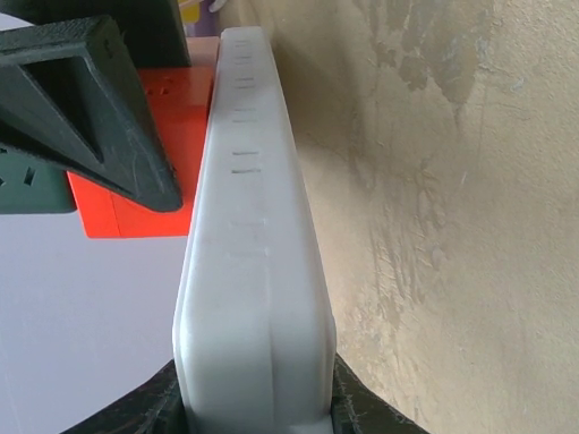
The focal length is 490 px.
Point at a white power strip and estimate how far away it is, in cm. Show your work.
Position in the image: (254, 331)
Endpoints: (180, 285), (324, 283)
Apparent size = sqrt((324 - 180)^2 + (285 - 283)^2) = 144 px
Physical size: about 2.9 cm
Depth = focal length * physical size / apparent size = 490 * 2.9 / 144 = 9.9 cm
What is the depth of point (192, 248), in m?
0.109
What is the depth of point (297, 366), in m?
0.092
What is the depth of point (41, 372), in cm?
52.9
